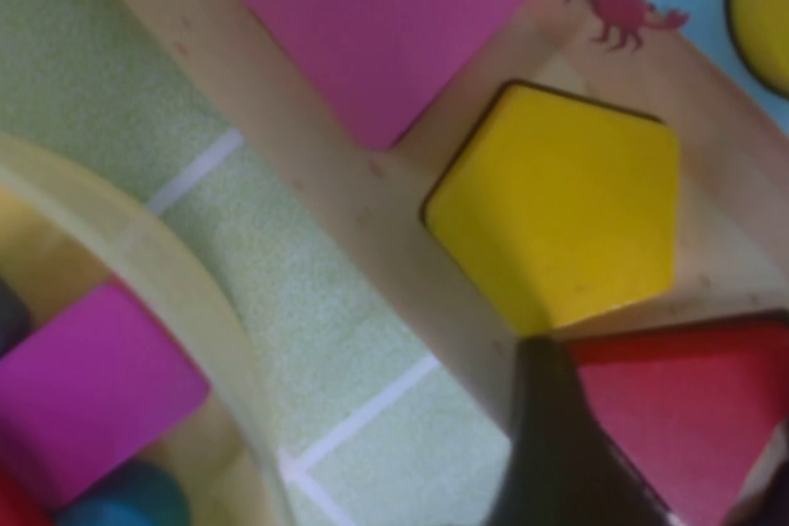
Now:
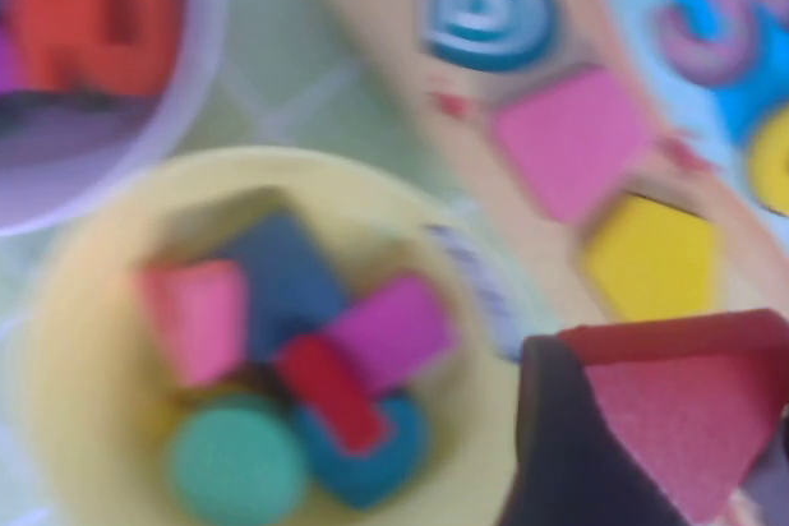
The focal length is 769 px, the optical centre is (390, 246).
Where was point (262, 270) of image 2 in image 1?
out of view
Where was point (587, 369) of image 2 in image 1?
on the gripper
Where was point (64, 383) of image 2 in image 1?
out of view
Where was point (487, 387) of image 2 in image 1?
[240, 454]
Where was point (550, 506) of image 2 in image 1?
on the gripper
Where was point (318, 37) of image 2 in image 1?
out of view
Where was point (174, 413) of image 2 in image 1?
out of view
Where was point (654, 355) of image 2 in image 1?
moved
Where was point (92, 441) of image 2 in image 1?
out of view
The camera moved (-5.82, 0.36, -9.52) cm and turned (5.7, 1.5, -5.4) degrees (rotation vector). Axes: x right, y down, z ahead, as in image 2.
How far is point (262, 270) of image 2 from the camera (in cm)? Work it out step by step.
In image 1: out of view, so can't triangulate
Depth ~ 19.9 cm
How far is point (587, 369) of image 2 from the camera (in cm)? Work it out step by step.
In image 1: it moves with the camera, so can't triangulate
Depth ~ 10.1 cm
